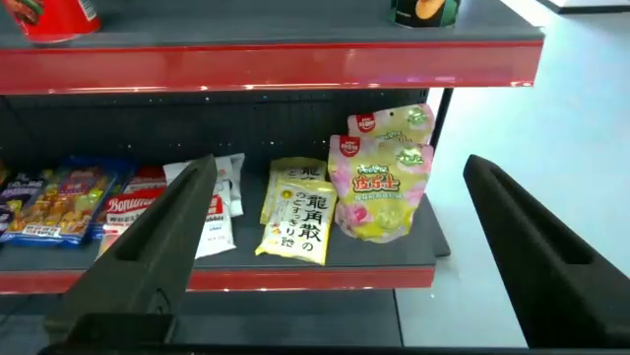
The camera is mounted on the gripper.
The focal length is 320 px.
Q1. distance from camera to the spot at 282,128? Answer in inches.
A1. Around 29.1in.

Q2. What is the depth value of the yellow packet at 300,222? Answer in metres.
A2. Depth: 0.639m.

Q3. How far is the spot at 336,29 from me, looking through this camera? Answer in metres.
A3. Maybe 0.306m.

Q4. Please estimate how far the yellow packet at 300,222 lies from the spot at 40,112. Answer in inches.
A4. Roughly 24.3in in a straight line.

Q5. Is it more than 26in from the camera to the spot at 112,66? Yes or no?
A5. No

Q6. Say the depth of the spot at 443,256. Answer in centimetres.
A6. I'd estimate 113.3cm.

